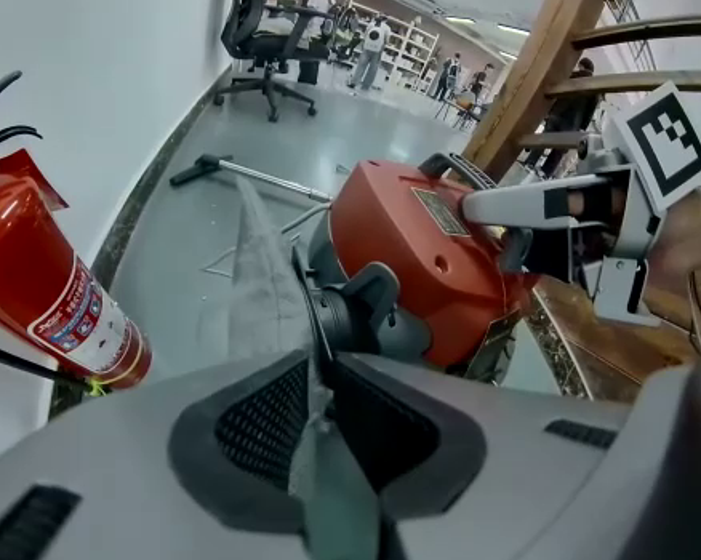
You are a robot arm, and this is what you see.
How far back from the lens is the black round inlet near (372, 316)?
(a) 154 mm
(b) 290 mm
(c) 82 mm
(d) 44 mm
a
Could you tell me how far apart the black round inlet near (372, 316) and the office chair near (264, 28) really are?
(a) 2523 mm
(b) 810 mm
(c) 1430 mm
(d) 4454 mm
c
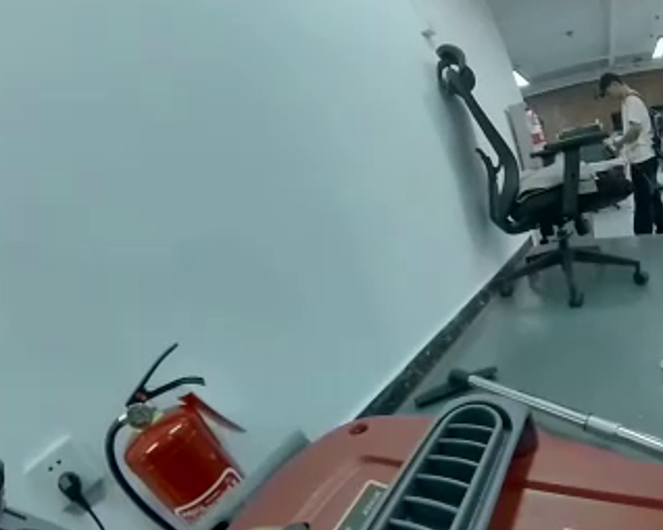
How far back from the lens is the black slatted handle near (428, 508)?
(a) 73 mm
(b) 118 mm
a
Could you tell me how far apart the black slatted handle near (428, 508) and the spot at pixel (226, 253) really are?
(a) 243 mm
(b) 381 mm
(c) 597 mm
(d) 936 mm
c
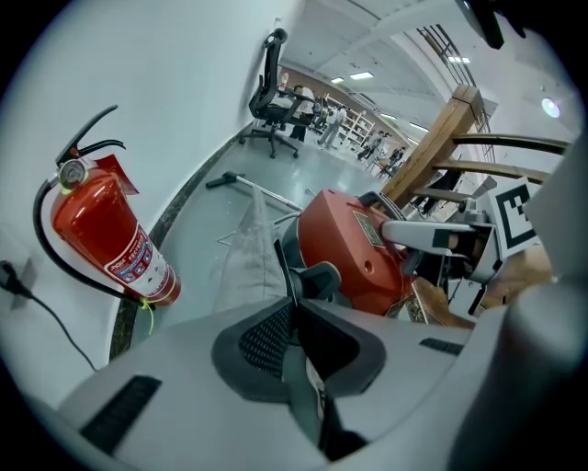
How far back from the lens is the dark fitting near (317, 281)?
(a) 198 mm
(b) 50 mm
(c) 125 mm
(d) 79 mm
c
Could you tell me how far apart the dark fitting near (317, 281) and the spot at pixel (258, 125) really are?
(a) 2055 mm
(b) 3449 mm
a
